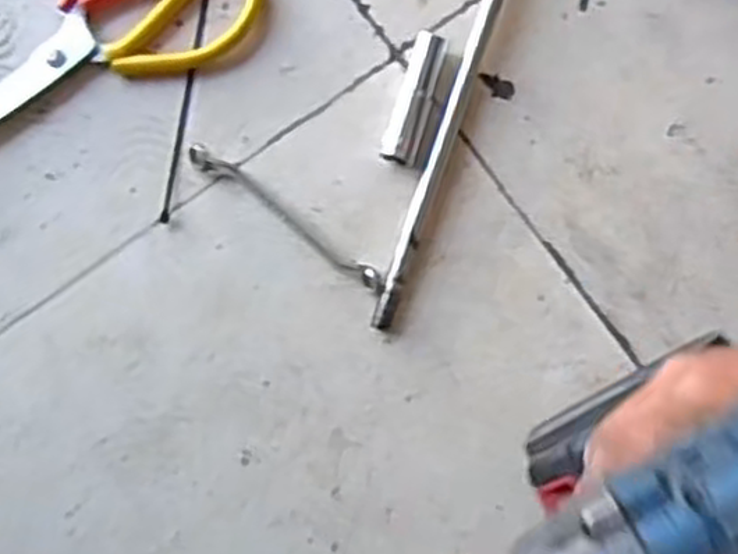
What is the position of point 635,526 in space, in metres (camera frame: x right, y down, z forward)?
(0.080, 0.075, 0.302)

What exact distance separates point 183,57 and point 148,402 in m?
0.205

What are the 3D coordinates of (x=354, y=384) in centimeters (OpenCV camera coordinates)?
(-0.8, 6.1, 56.7)

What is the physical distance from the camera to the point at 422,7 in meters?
0.595

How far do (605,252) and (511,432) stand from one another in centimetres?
11.7

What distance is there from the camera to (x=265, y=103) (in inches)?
23.18

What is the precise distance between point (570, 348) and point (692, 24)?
0.693ft

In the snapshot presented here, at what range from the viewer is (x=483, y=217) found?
57.9 cm

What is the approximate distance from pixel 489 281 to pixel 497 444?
0.092 meters

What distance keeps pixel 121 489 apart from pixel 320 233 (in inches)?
7.23

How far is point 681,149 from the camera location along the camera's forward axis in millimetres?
580

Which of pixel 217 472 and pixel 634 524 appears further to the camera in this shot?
pixel 217 472

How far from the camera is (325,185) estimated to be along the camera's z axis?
1.915ft

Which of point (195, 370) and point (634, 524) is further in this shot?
point (195, 370)

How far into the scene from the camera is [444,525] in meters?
0.560

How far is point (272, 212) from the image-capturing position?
58.0 cm

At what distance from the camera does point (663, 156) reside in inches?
22.85

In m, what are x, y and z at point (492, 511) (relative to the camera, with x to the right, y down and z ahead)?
(0.069, 0.130, 0.559)

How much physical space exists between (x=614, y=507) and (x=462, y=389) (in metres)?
0.261

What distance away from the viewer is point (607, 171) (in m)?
0.580
